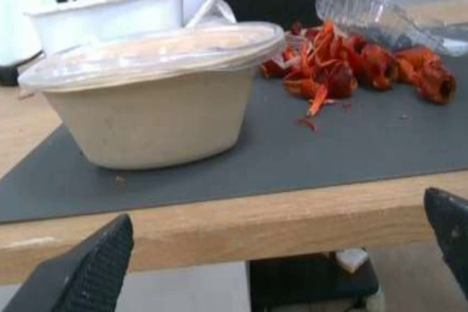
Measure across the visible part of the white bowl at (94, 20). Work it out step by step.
Real size ≈ 18.9 cm
Opposite edges: (37, 32), (182, 2)
Apparent size = √((182 − 37)² + (32 − 2)²) = 148 px
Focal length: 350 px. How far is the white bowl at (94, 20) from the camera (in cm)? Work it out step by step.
Depth = focal length × real size ÷ apparent size = 350 × 18.9 ÷ 148 = 44.7 cm
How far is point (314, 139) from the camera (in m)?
0.288
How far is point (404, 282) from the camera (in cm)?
129.5
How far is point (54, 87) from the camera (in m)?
0.230
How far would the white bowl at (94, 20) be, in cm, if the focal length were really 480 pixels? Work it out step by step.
Depth = focal length × real size ÷ apparent size = 480 × 18.9 ÷ 148 = 61.3 cm
